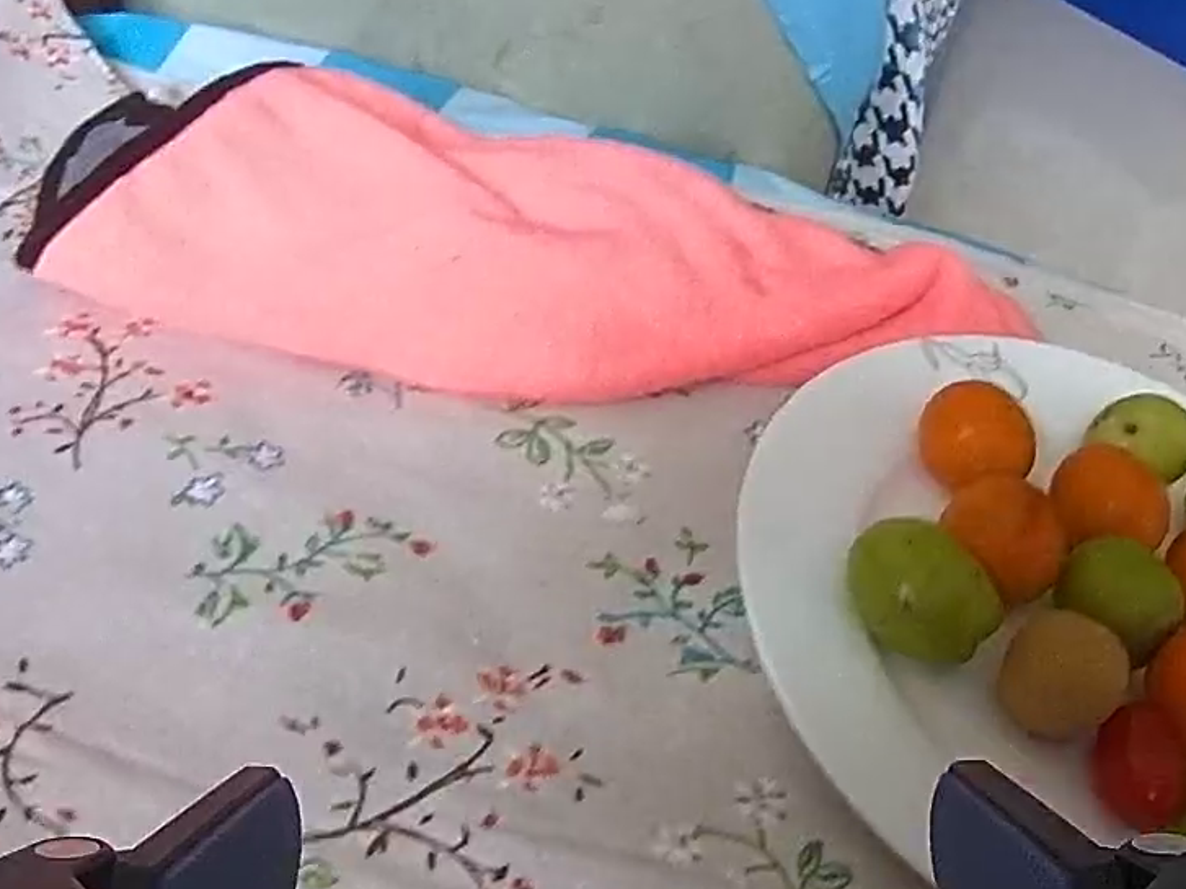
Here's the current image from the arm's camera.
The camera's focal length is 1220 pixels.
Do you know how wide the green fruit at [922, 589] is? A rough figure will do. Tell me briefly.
Probably around 4 centimeters.
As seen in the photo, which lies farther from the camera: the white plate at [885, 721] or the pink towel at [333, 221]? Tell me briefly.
the pink towel
